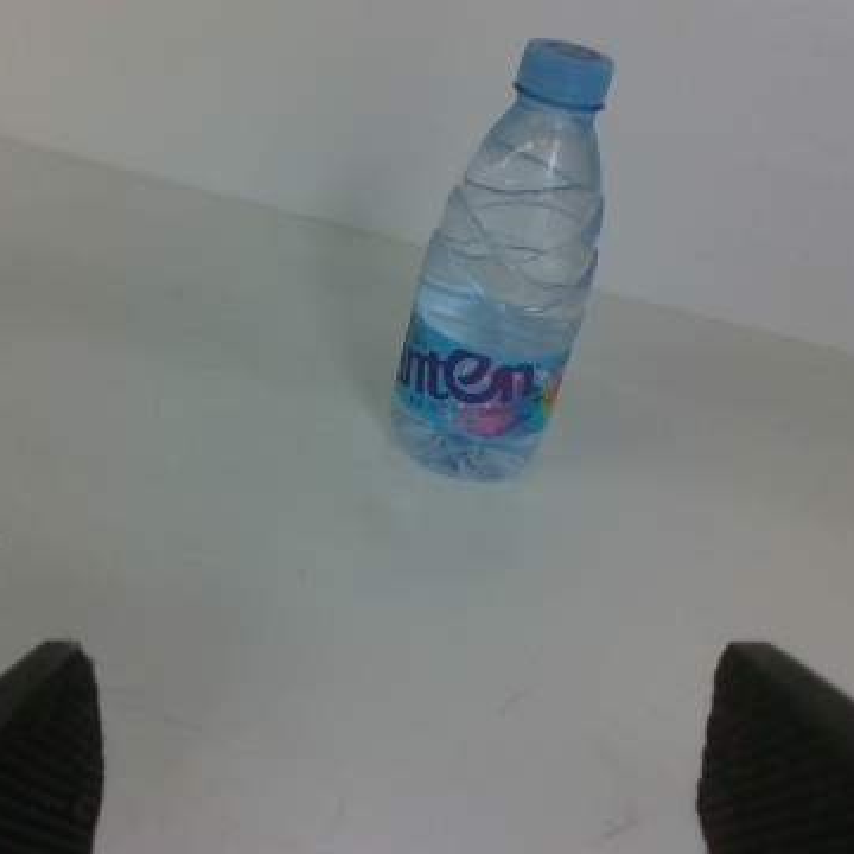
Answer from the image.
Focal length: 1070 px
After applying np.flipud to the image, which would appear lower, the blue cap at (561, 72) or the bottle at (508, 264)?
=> The blue cap.
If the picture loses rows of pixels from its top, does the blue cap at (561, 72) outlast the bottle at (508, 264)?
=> No.
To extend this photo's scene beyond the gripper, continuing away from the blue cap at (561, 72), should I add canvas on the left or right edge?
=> Left.
